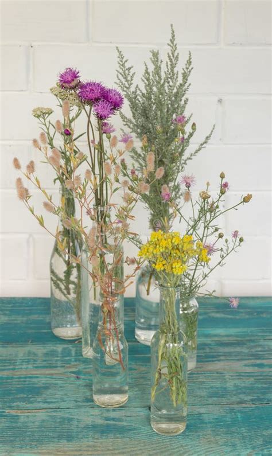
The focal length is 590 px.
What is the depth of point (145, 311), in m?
1.151
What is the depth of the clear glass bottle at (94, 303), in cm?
105.2
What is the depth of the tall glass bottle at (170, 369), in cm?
86.8
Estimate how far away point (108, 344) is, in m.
0.928
